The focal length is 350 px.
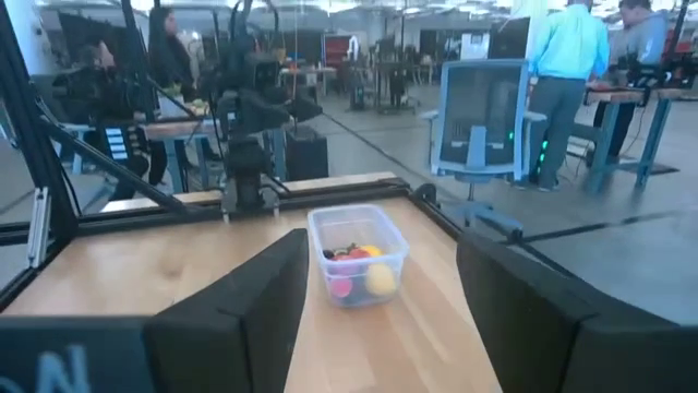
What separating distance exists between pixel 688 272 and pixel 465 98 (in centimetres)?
165.3

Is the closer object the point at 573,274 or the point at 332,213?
the point at 332,213

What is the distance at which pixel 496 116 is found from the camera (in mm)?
2219

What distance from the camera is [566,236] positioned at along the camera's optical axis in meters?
2.480

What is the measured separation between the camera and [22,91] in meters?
0.612

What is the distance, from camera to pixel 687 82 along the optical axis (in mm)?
3102

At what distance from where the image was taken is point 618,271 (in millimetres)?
2065

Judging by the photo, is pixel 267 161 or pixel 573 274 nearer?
pixel 267 161

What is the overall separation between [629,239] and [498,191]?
1094 millimetres

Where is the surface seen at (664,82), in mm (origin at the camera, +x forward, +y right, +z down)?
(3106, 2826, -988)

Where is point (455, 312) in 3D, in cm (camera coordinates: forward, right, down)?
(48.8, 14.9, 16.6)

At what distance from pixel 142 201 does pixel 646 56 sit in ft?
13.145

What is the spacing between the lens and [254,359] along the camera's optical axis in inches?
2.72

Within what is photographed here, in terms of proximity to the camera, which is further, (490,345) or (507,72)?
(507,72)

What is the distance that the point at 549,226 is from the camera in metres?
2.610

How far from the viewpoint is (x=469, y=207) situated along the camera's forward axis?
2756 mm

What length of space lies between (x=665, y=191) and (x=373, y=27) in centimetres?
371.9
